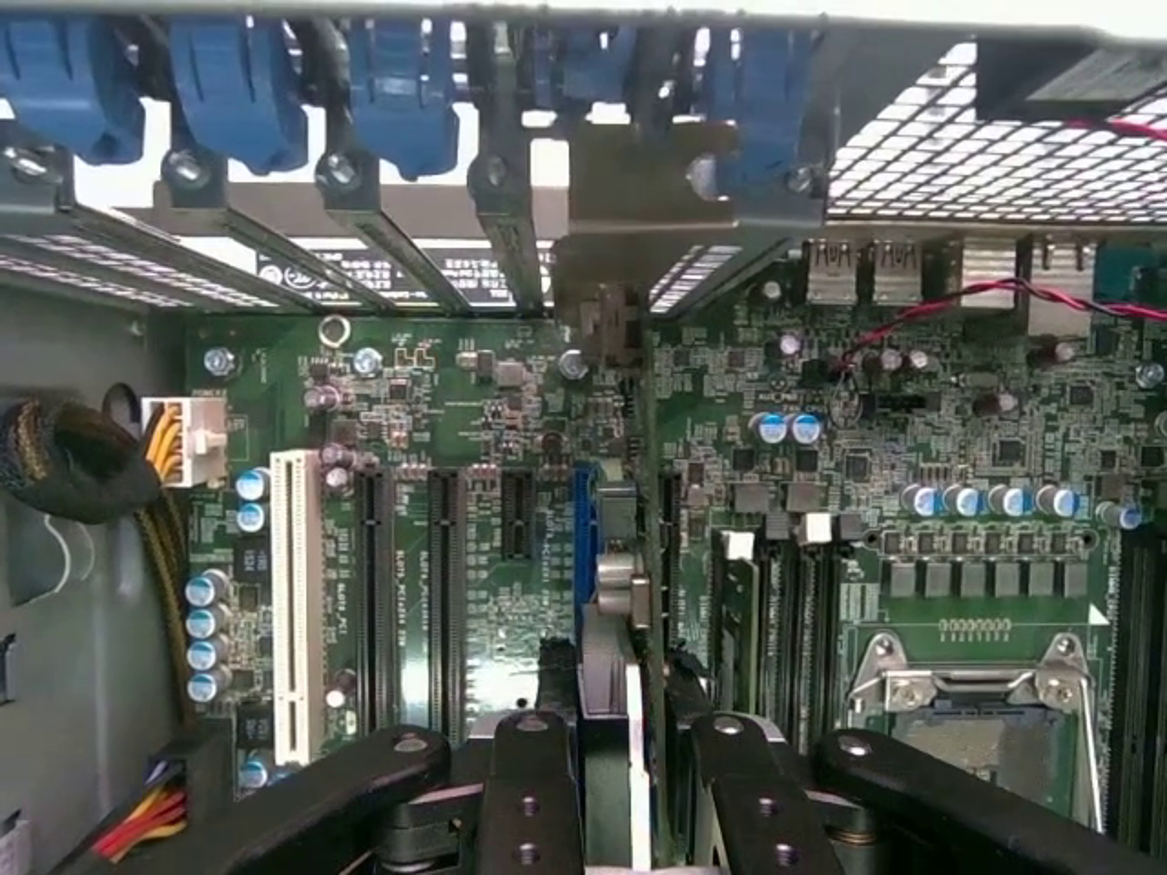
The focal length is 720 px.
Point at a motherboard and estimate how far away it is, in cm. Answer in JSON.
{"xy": [888, 533], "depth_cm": 21.1}
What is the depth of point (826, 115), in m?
0.096
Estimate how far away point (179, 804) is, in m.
0.185
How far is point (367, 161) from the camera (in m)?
0.094
